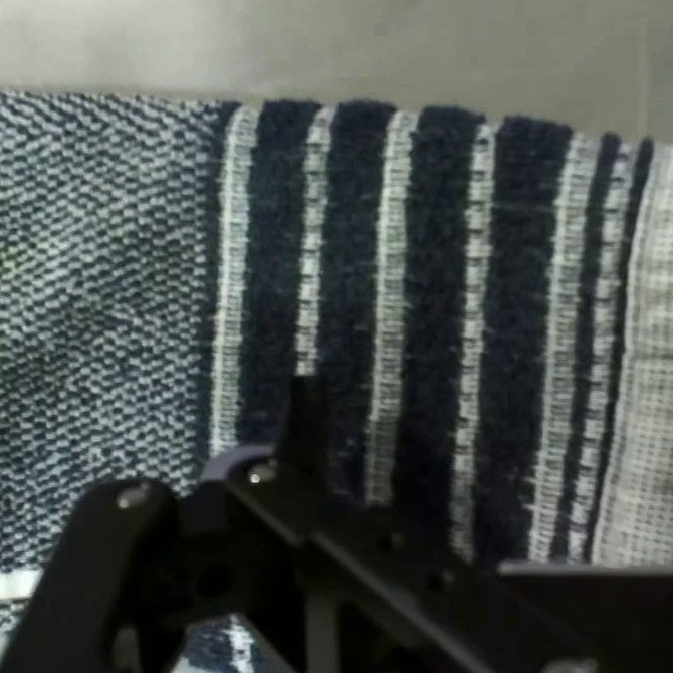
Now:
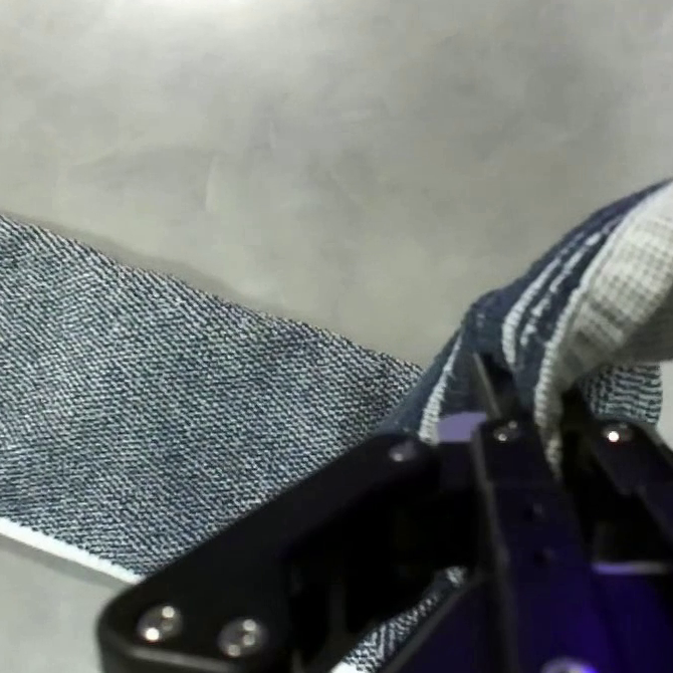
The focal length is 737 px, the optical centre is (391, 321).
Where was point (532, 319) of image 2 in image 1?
moved
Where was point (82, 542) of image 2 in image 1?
out of view
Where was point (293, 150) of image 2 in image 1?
out of view
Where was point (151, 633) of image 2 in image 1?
on the gripper
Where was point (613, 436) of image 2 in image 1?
on the gripper
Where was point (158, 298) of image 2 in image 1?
out of view
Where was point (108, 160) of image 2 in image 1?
out of view
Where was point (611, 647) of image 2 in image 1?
on the gripper
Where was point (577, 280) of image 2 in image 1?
moved
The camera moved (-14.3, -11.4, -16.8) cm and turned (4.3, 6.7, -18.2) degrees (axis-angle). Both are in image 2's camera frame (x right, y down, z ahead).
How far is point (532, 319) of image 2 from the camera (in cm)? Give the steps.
In image 1: it moved, so can't triangulate
Depth: about 14.8 cm
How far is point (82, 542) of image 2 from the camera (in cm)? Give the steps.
In image 1: out of view, so can't triangulate
Depth: about 37.4 cm
